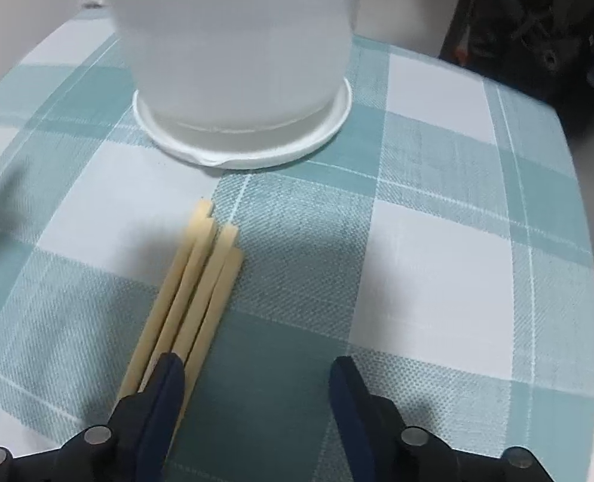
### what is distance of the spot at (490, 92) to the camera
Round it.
Approximately 22cm.

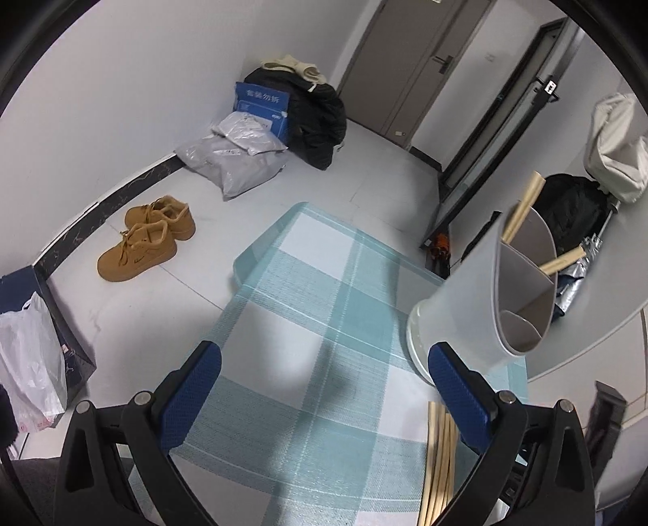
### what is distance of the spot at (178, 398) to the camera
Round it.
Approximately 7cm.

